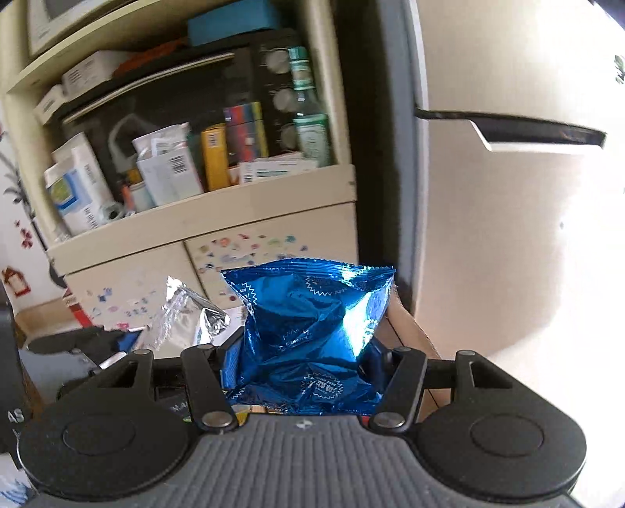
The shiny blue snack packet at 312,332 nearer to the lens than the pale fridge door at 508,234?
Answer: yes
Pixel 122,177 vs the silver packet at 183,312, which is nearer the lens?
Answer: the silver packet at 183,312
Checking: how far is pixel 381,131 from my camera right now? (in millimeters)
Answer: ~430 mm
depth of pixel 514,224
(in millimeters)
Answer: ~373 mm
